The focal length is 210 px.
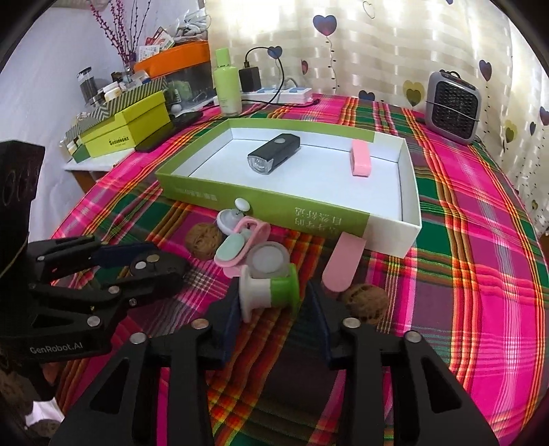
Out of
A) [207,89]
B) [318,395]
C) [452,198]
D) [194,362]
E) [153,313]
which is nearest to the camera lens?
[194,362]

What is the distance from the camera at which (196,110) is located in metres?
0.514

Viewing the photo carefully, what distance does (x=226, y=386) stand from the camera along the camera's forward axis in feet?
0.314

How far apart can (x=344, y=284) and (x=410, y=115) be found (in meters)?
0.475

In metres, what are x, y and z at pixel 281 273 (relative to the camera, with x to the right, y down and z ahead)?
(0.005, 0.026, 0.123)

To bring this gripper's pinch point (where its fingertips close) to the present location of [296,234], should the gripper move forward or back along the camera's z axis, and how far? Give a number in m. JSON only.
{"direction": "forward", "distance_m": 0.035}

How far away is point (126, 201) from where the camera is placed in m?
0.234

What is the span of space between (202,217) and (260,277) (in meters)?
0.097

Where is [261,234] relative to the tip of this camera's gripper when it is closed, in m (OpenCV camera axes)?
(-0.009, -0.034, 0.020)

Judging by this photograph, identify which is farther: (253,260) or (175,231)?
(175,231)

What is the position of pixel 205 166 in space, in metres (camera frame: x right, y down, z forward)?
(-0.086, -0.080, 0.250)

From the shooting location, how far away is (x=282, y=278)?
0.365 feet

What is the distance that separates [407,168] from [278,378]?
8.04 inches

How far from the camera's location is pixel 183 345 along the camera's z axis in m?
0.063

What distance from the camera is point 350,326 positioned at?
74 mm

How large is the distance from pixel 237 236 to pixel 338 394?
11.9 cm

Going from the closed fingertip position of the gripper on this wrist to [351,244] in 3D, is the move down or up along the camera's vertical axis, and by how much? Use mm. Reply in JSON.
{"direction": "up", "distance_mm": 27}

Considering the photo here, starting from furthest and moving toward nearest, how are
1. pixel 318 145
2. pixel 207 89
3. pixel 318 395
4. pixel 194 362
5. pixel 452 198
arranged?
pixel 207 89 → pixel 318 145 → pixel 452 198 → pixel 318 395 → pixel 194 362

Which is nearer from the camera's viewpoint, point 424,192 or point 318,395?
point 318,395

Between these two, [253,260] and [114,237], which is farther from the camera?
[114,237]

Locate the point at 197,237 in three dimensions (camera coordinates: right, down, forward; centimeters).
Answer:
(-5.5, 0.6, 14.8)

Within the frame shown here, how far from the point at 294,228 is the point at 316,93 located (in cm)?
52.0

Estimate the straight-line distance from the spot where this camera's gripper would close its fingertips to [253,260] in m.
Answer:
0.022

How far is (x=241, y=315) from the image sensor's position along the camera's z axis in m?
0.100

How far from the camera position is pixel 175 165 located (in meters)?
0.213

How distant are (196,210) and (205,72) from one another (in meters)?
0.577

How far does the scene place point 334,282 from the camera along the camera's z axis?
112mm
